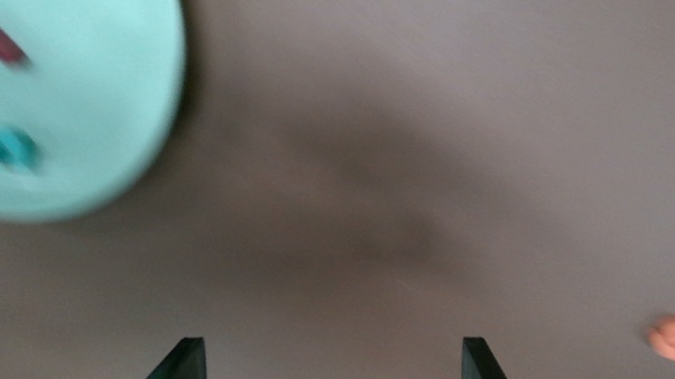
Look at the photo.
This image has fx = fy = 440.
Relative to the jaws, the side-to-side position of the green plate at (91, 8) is 12.6 cm left.
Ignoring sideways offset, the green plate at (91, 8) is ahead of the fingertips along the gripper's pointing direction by 6.5 cm.
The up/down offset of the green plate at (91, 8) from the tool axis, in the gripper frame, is 14.4 cm up.
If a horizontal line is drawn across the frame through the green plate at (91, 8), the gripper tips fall below it.
